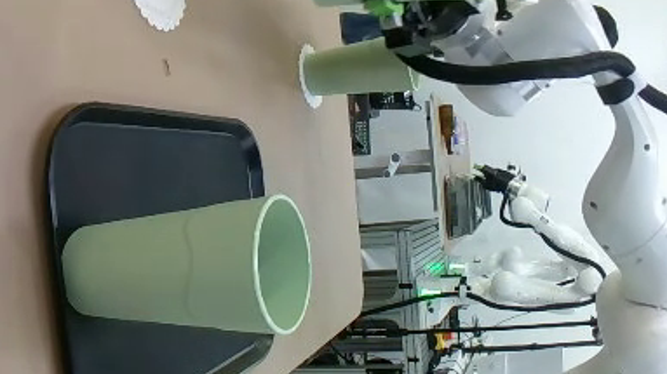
Looking at this photo directly, which side of the picture is the black tray at x=124, y=162 on, right or left?
Answer:
left
Sorting detections by x ascending, would the cup come before or after an object sitting exactly at the image centre?
Answer:
before
Because of the black tray at x=124, y=162, which side of the frame is the risky lane, right or left?
Answer:
left
